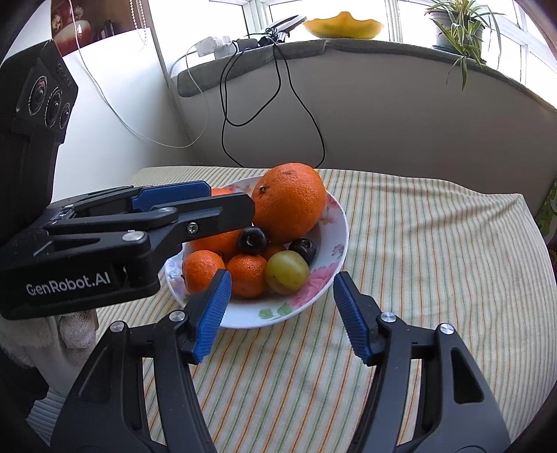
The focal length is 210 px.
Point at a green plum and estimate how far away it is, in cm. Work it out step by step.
Position in the image: (287, 272)
Edge pixels: (269, 258), (302, 287)
Size in the image = √((302 - 269)² + (287 - 258)²) = 44 px
True size ≈ 3.1 cm
Distance = focal length × true size / size in the image = 210 × 3.1 / 44 = 14.8 cm
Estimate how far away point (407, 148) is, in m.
0.403
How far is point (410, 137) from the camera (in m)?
0.381
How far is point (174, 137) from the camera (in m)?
0.561
